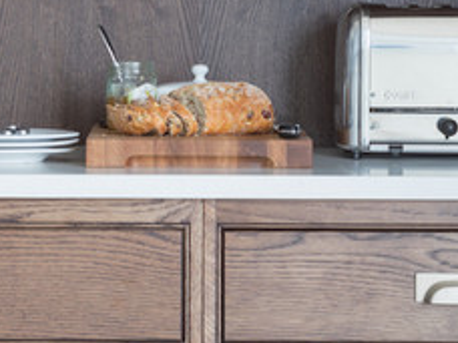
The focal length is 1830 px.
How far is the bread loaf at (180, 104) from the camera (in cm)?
252.3
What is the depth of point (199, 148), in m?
2.46
